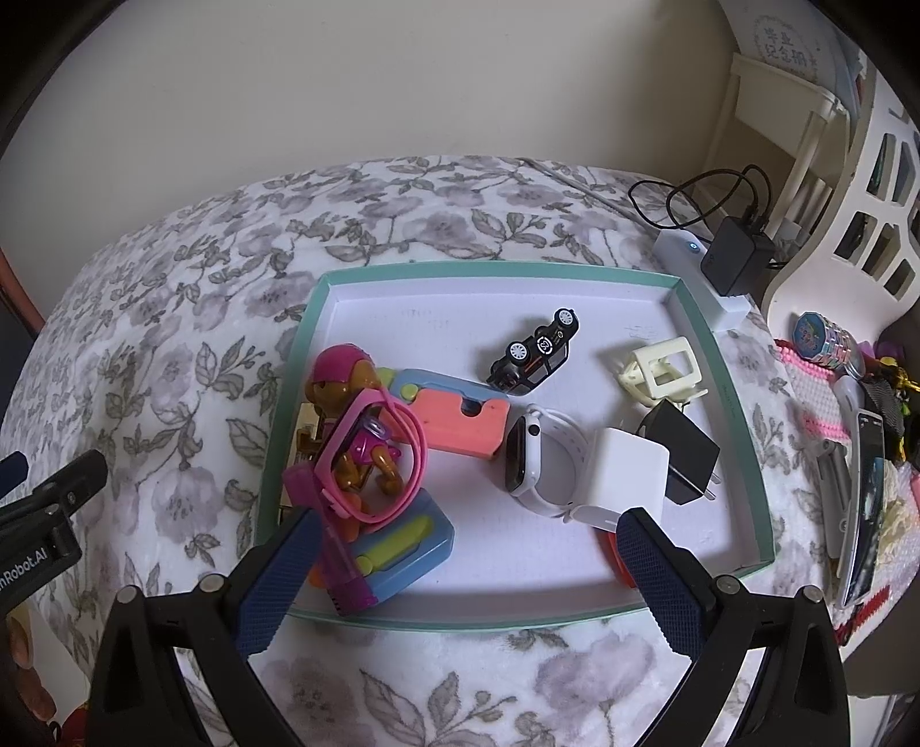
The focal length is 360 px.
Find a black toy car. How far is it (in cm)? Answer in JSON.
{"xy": [535, 351], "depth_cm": 20.1}
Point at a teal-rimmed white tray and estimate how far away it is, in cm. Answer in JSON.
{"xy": [742, 437], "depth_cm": 18.2}
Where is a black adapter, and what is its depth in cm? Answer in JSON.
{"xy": [736, 253], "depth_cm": 20.6}
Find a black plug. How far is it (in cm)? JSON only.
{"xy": [685, 454], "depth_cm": 17.1}
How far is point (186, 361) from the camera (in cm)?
24.6
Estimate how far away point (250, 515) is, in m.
0.186
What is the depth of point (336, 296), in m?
0.260
